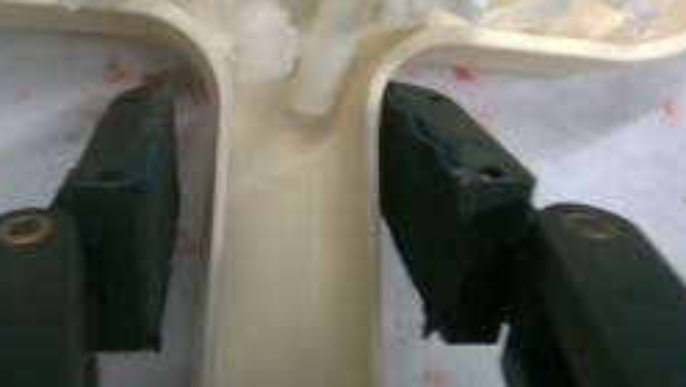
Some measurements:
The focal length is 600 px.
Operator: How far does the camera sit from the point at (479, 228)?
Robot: Depth: 7.9 cm.
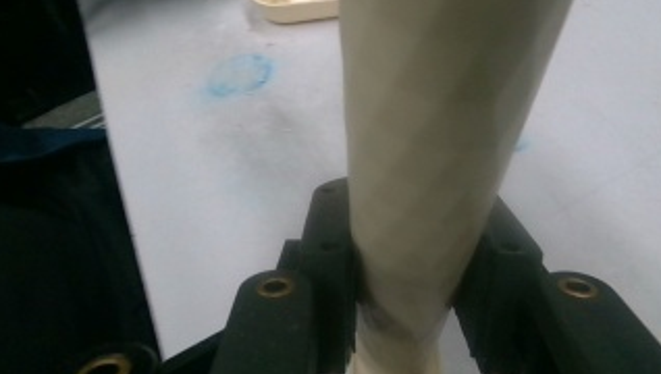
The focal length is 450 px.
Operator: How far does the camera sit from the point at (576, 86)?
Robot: Depth: 27.2 cm.
